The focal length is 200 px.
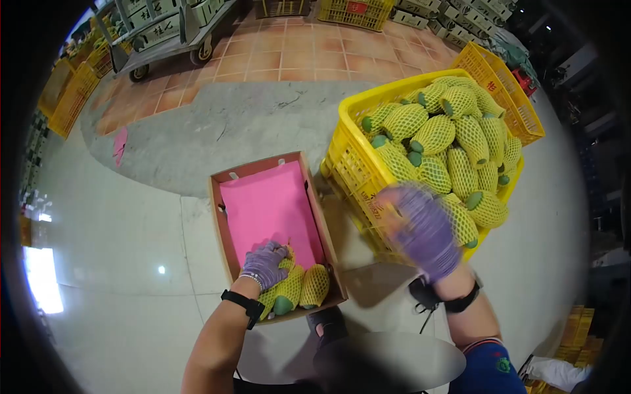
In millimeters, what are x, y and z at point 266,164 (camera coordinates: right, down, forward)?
(-180, -116, 555)

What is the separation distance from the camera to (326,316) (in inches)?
19.59

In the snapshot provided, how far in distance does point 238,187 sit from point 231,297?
33.3cm

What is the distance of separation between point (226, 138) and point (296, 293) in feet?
1.797

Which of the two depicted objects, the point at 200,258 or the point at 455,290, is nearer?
the point at 455,290

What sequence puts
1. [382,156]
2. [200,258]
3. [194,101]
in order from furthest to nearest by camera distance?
[194,101] > [200,258] > [382,156]

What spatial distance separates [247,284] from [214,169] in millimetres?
422

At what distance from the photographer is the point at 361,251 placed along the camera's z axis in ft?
1.985

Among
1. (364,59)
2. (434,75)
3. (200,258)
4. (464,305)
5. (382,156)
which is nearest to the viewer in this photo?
(464,305)

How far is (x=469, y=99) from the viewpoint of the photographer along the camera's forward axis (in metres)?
0.329

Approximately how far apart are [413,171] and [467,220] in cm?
14.9

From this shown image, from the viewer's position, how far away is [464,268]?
0.710 feet

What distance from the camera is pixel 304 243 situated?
0.570m

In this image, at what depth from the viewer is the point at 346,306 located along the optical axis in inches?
23.04

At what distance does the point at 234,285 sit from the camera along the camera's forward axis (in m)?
0.345

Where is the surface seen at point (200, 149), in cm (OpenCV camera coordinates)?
(-44.8, -19.5, 58.7)

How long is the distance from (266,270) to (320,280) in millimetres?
156

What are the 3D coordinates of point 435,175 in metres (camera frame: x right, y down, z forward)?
(0.220, -0.062, 0.375)

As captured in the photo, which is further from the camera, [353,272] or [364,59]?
[364,59]

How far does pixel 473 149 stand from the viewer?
336 mm

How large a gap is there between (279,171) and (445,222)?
0.473 metres

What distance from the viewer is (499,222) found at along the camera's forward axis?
0.323 meters

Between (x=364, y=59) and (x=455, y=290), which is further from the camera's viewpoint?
(x=364, y=59)
